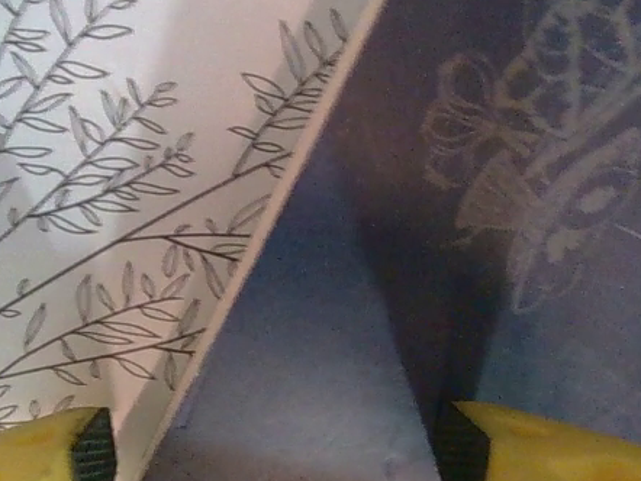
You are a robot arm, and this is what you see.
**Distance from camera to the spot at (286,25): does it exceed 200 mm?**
nope

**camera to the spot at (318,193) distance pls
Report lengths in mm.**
89 mm

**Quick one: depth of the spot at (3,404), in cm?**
9.4 cm

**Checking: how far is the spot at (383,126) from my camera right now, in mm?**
87 mm

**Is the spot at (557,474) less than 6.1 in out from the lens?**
yep

